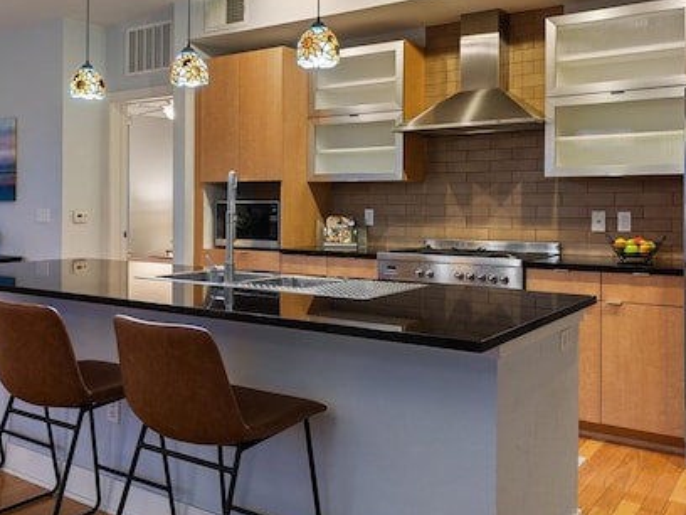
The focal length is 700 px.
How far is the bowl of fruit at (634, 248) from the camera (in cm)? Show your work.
Edge pixels: (609, 241), (664, 243)
Actual size ≈ 29.7 cm
Size in the image = √((664 − 609)² + (243 − 241)²) = 55 px
Depth = focal length × actual size / size in the image = 700 × 29.7 / 55 = 378.0 cm
